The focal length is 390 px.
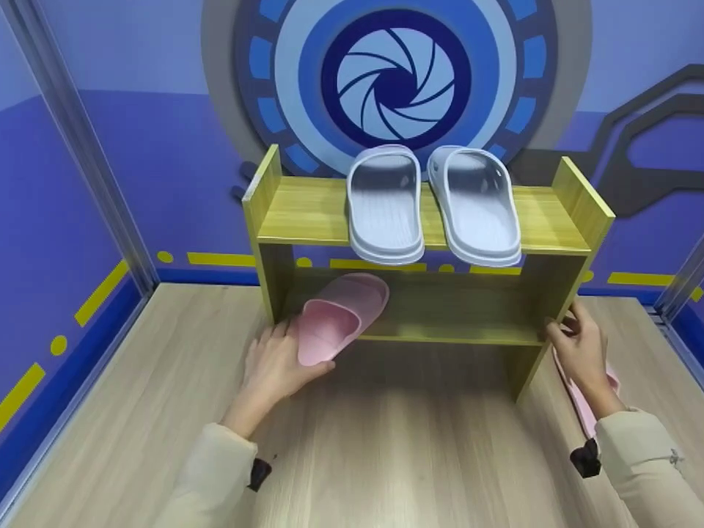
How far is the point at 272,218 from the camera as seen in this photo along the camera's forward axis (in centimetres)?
49.8

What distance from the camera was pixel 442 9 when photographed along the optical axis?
540mm

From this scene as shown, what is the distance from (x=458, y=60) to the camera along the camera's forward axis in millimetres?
589

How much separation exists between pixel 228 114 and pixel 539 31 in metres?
0.514

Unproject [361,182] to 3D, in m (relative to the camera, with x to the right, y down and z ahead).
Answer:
(0.013, -0.114, 0.545)

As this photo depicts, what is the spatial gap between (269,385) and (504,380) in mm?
464

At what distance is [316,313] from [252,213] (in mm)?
193

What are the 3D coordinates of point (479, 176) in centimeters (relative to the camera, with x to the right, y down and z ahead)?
(18.9, -13.1, 56.2)

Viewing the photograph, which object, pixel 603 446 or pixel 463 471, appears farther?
pixel 463 471

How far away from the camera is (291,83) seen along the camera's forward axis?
637mm

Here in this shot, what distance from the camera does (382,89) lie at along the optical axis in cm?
63.4

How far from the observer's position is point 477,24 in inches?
21.66

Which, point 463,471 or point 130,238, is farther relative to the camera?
point 130,238

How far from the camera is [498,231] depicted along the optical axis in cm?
45.1

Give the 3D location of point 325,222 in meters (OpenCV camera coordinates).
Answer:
(-0.032, -0.052, 0.489)

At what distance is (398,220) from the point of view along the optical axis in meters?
0.464

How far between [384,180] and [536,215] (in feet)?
0.691

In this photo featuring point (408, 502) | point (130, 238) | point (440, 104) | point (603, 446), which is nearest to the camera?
point (603, 446)

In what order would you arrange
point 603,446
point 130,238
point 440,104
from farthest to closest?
1. point 130,238
2. point 440,104
3. point 603,446

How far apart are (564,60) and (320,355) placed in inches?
22.59

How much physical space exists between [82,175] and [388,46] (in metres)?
0.599

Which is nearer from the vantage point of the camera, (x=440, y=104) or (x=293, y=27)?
(x=293, y=27)

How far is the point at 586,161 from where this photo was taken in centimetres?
68.5
